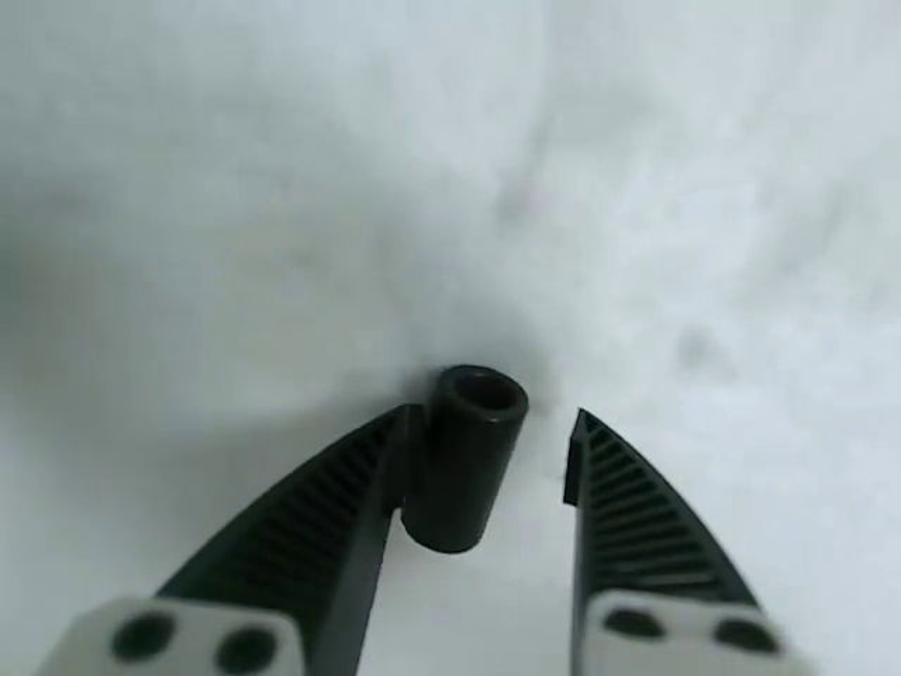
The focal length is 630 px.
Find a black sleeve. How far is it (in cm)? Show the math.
Location: (462, 476)
Endpoints: (425, 446), (503, 474)
Apparent span = √((503 − 425)² + (474 − 446)²) = 83 px
Real span ≈ 1.6 cm
Distance from the camera = focal length × real span / apparent span = 630 × 1.6 / 83 = 12.1 cm
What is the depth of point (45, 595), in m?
0.152
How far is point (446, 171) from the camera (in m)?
0.106
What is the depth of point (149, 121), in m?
0.102
